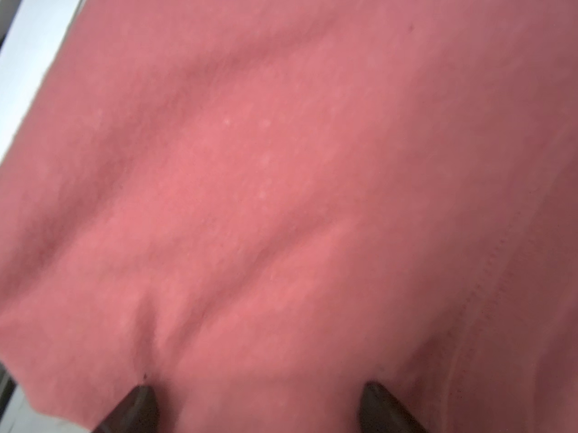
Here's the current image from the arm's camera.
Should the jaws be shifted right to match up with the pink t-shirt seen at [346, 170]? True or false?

true

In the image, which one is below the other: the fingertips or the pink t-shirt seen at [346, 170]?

the fingertips

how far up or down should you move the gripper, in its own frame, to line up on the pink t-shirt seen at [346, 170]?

up by 6.1 cm

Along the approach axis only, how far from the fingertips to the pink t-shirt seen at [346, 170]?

approx. 2.5 cm

